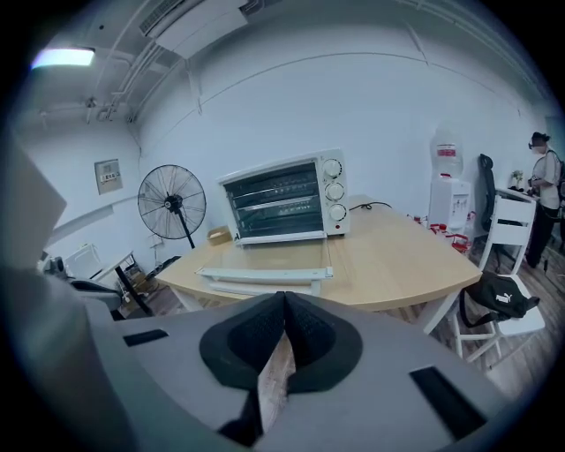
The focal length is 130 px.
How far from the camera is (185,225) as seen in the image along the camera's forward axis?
1.300 meters

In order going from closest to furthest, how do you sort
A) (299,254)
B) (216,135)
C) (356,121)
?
(299,254), (356,121), (216,135)

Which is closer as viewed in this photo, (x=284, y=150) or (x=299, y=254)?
(x=299, y=254)

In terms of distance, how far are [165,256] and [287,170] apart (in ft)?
10.159

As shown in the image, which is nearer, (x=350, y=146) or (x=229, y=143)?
(x=350, y=146)

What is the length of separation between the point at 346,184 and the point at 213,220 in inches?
64.98

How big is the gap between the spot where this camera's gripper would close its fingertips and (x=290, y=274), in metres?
0.138

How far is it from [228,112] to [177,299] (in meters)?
2.257

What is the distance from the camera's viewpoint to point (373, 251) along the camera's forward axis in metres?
0.319

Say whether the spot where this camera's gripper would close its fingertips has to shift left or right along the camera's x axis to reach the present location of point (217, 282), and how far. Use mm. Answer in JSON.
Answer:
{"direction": "left", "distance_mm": 173}

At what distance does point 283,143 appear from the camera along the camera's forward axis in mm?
1102

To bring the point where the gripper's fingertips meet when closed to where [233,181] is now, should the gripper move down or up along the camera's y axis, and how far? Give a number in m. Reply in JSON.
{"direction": "up", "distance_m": 0.206}

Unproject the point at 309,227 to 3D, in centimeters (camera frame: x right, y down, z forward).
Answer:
(8.6, 0.2, 44.9)

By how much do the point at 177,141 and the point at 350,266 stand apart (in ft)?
7.495

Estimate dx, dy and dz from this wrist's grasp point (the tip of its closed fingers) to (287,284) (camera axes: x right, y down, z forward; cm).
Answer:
(1.4, 7.5, 17.5)

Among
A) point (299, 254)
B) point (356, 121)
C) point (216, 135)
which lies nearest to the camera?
point (299, 254)

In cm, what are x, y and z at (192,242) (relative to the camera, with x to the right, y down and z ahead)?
(-108.4, 18.3, 138.0)

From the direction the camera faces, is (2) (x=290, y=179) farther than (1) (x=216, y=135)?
No

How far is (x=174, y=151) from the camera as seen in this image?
4.585 ft

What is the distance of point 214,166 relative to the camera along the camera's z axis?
1.332 m

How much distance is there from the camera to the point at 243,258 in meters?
0.432

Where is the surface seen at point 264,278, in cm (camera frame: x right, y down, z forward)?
(-3.8, 10.0, 24.6)

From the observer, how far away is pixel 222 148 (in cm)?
124.3

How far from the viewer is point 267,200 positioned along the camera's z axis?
1.471 feet

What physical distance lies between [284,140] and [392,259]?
1.225m

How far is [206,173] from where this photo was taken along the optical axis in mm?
1385

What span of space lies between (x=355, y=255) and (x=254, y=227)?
0.355m
